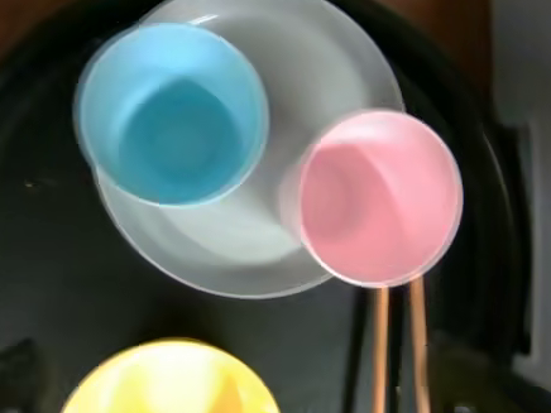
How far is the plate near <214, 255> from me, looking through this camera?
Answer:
9.9 in.
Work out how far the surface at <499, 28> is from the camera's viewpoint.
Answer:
It's 11.4 in away.
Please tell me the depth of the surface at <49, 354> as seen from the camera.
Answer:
Approximately 9.3 in.
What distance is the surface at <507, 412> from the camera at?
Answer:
I'd say 2.8 in.
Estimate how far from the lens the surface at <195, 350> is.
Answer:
8.4 in.
